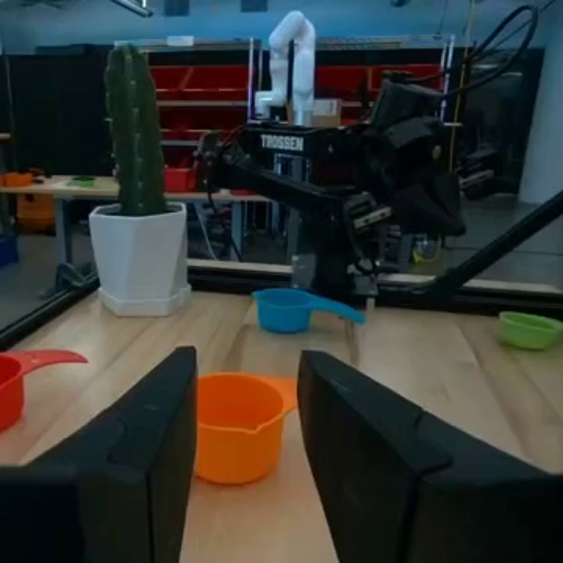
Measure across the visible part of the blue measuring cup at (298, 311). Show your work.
Physical size ≈ 12.1 cm
Edges: (258, 311), (355, 311)
Apparent size = 355 - 258 = 97 px
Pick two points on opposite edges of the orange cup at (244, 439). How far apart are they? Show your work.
Physical size ≈ 8.3 cm
Edges: (243, 481), (247, 373)
Apparent size = sqrt((247 - 243)^2 + (481 - 373)^2) = 108 px
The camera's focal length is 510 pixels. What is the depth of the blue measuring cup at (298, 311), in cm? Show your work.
Distance from the camera = focal length * physical size / apparent size = 510 * 12.1 / 97 = 63.6 cm
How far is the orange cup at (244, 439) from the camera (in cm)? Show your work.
Distance from the camera = focal length * physical size / apparent size = 510 * 8.3 / 108 = 39.2 cm
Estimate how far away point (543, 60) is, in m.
4.46
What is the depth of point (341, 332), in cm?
64.8
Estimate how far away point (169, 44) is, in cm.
448.7
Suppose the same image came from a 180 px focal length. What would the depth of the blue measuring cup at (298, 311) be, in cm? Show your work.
Distance from the camera = focal length * physical size / apparent size = 180 * 12.1 / 97 = 22.5 cm
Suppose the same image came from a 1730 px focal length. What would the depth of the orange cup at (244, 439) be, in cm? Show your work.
Distance from the camera = focal length * physical size / apparent size = 1730 * 8.3 / 108 = 133.0 cm
